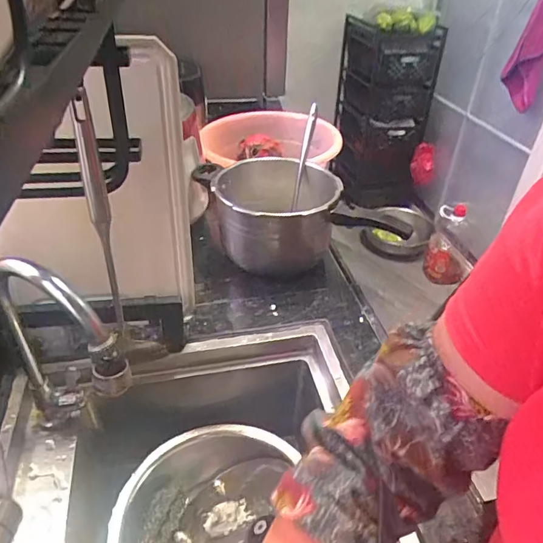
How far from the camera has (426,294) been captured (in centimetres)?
196.7

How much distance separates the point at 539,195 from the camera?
0.258 m

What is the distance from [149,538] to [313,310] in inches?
15.22

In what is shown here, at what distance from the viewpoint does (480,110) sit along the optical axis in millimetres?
1710

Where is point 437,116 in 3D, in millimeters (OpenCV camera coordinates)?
(662, -616, 1796)

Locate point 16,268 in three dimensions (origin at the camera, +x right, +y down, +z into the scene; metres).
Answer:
(-0.223, -0.002, 0.394)

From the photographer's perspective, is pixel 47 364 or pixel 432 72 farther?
pixel 432 72

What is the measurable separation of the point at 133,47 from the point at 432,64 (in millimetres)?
1481

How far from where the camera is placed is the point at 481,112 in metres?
1.720

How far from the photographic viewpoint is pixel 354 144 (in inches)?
68.77

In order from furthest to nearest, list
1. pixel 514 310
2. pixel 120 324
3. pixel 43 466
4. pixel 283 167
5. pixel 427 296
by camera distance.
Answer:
pixel 427 296 → pixel 283 167 → pixel 120 324 → pixel 43 466 → pixel 514 310

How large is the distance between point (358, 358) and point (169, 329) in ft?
0.872

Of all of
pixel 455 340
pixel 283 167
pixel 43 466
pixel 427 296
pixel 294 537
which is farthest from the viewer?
pixel 427 296

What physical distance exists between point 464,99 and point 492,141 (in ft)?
0.949

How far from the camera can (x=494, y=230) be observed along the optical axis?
1994mm

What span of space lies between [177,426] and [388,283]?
1361 mm

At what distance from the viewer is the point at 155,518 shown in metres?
0.617

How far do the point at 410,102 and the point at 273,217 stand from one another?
133.0 centimetres

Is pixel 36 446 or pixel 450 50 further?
pixel 450 50

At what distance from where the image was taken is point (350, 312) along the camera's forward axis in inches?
27.55

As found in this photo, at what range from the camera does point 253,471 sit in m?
0.661

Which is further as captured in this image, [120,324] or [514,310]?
[120,324]

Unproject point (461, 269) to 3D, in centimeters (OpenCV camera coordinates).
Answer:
(73.8, -0.8, 174.7)
